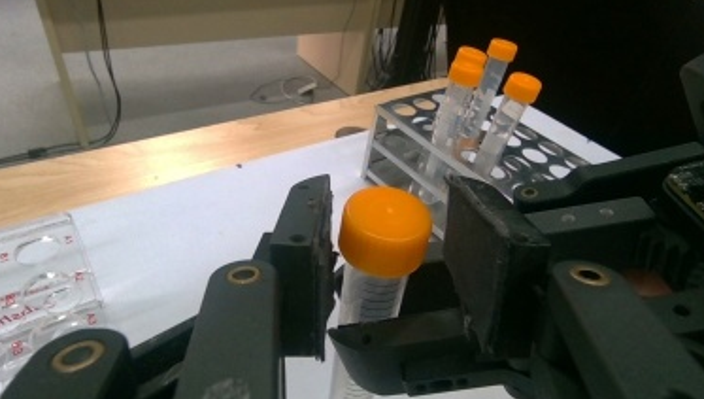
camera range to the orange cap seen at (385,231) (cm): 9
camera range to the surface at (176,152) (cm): 40
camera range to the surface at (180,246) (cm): 28
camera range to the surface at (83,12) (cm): 118
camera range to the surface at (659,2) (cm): 87
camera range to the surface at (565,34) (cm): 106
